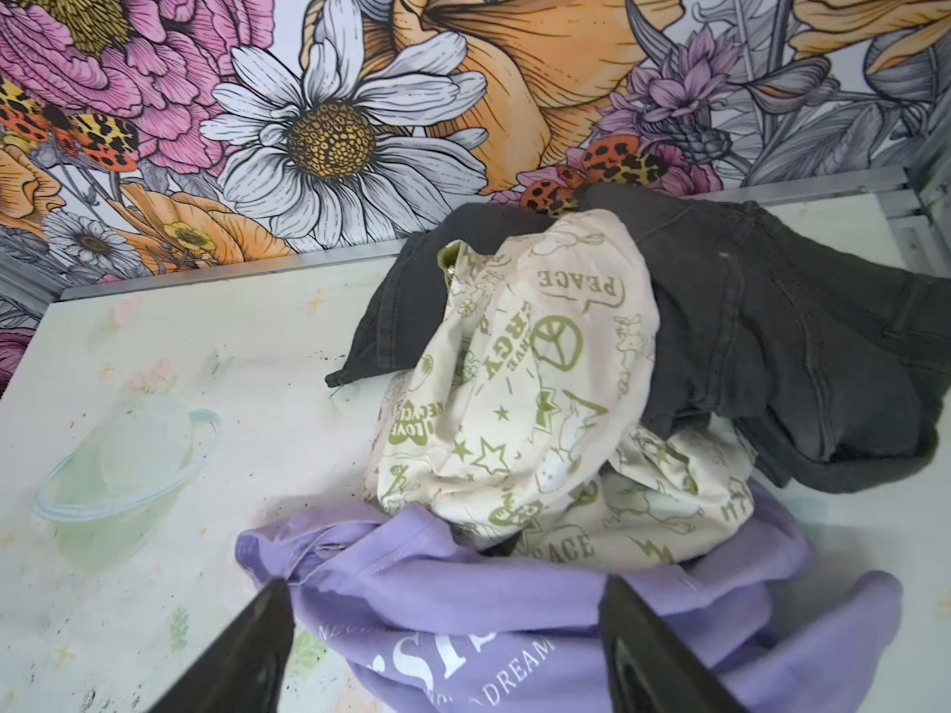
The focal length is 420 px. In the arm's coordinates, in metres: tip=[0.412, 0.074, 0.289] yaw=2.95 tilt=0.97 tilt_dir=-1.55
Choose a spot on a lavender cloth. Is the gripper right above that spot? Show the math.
Lavender cloth: at (538, 611)
Where the gripper would land: (522, 591)
Offset right in the picture ~ 0.007 m
Offset up in the picture ~ -0.009 m
Picture right, in the arm's axes = (cos(yaw), sin(yaw)) = (cos(2.95), sin(2.95)) = (-0.982, 0.190)
Picture up, in the arm's axes = (-sin(yaw), cos(yaw)) = (-0.190, -0.982)
Move = offset right * picture right + offset up * picture up = 0.007 * (-0.982, 0.190) + (-0.009) * (-0.190, -0.982) = (-0.005, 0.010) m
New position = tip + move = (0.412, 0.074) + (-0.005, 0.010) = (0.407, 0.084) m
Distance to move = sqrt((-0.005)**2 + 0.010**2) = 0.011 m
Lined up (within 0.02 m)? 0.011 < 0.02, so yes
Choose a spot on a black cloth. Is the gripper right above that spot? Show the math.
Black cloth: at (798, 352)
Where the gripper would land: (522, 591)
Offset right in the picture ~ 0.163 m
Offset up in the picture ~ 0.110 m
Picture right, in the arm's axes = (cos(yaw), sin(yaw)) = (cos(2.95), sin(2.95)) = (-0.982, 0.190)
Picture up, in the arm's axes = (-sin(yaw), cos(yaw)) = (-0.190, -0.982)
Move = offset right * picture right + offset up * picture up = 0.163 * (-0.982, 0.190) + 0.110 * (-0.190, -0.982) = (-0.181, -0.077) m
New position = tip + move = (0.412, 0.074) + (-0.181, -0.077) = (0.231, -0.003) m
Distance to move = sqrt((-0.181)**2 + (-0.077)**2) = 0.197 m
Lined up (within 0.02 m)? 0.197 >= 0.02, so no
